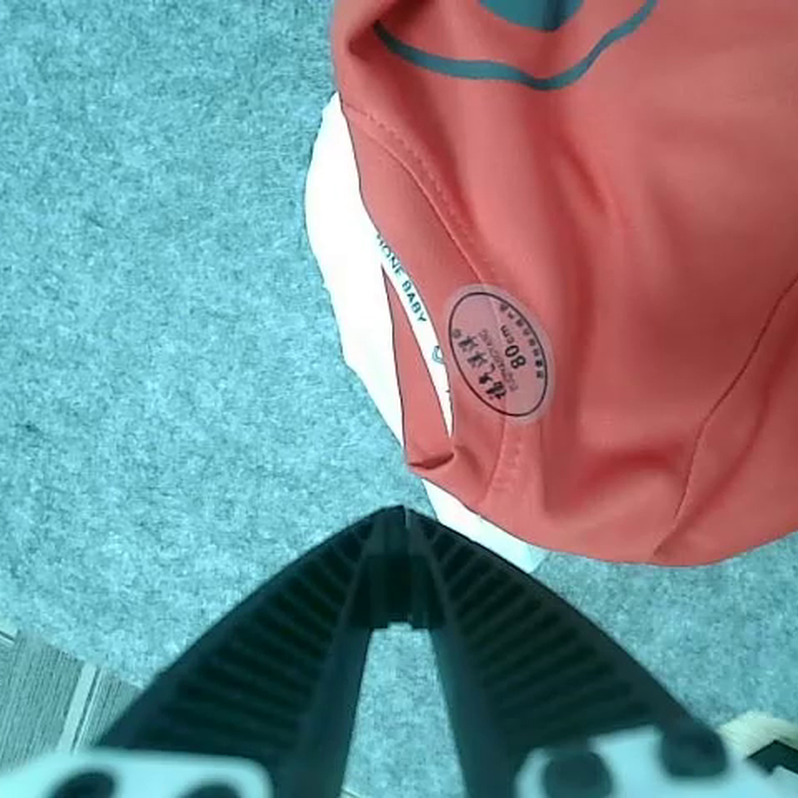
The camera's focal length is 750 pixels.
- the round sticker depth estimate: 18.7 cm
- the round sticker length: 3.3 cm
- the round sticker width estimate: 2.2 cm
